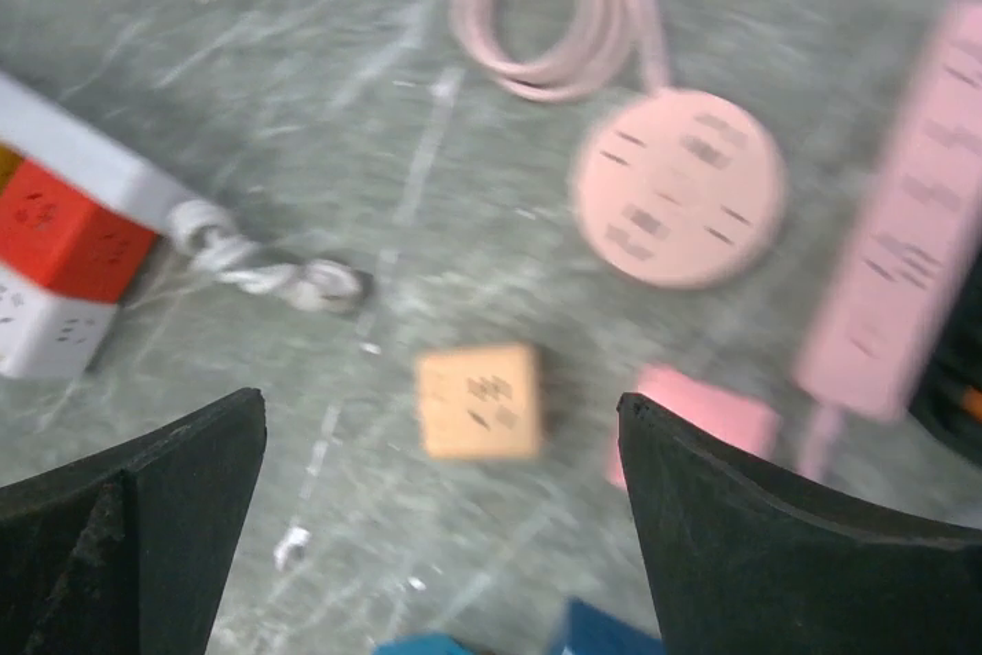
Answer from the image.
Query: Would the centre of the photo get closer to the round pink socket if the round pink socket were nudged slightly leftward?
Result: Yes
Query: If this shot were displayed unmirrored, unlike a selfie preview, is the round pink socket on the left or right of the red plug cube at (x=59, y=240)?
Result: Right
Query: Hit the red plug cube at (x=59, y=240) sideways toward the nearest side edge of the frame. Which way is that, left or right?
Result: Left
